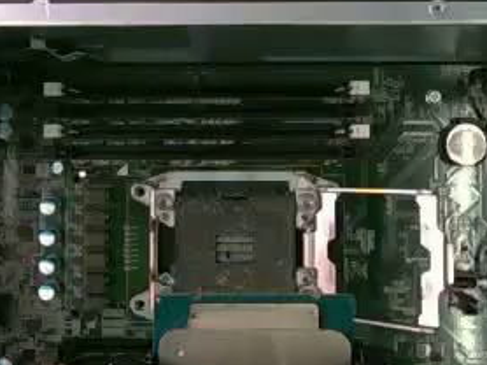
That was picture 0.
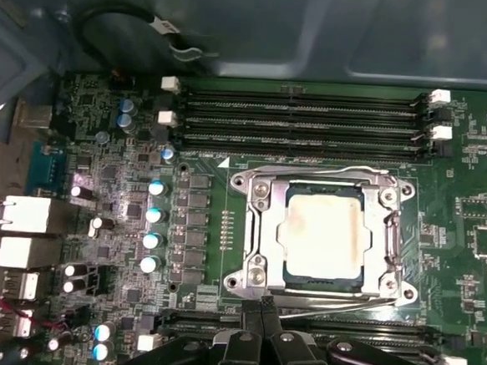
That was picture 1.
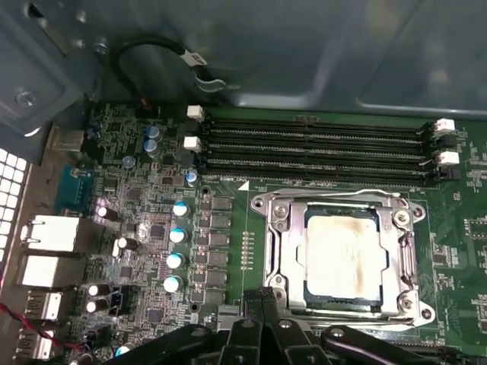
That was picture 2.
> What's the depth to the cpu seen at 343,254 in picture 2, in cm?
16.4
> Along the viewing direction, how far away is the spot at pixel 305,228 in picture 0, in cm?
34.5
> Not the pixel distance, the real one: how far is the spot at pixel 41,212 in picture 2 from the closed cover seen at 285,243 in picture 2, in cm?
13.1
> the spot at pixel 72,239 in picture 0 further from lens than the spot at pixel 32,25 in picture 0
yes
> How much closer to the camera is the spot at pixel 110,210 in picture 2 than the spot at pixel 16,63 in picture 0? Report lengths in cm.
17.0
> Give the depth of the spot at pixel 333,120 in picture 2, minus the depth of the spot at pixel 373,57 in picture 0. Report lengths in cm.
-14.1
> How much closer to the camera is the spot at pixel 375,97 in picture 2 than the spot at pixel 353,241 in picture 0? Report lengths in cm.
17.1
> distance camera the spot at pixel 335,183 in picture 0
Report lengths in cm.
34.8
